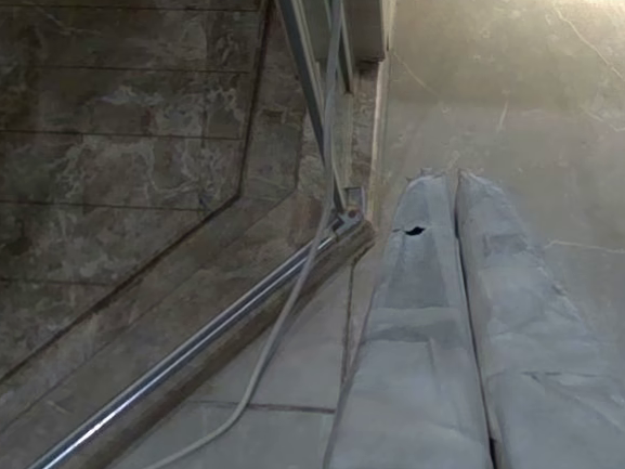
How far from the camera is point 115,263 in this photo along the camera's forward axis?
66.1cm

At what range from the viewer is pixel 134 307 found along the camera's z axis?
2.117 ft

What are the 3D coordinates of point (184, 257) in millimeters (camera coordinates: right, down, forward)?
(-115, 22, 658)

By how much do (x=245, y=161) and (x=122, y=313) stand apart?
0.603 ft

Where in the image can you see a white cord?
[236, 415]

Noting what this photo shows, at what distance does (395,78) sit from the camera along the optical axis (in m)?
0.740

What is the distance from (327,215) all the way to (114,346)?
219 mm

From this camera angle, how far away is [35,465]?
58.3 centimetres

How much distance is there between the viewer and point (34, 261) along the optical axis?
670 millimetres

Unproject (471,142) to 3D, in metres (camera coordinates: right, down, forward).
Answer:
(0.165, -0.093, 0.700)

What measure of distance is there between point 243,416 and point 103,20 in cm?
45.4

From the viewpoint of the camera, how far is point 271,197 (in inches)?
26.60

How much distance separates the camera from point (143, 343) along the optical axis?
624mm

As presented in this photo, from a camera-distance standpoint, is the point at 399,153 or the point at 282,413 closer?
the point at 282,413

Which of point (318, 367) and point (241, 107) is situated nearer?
point (318, 367)

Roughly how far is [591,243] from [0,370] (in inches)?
21.53

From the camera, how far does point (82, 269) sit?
0.662m
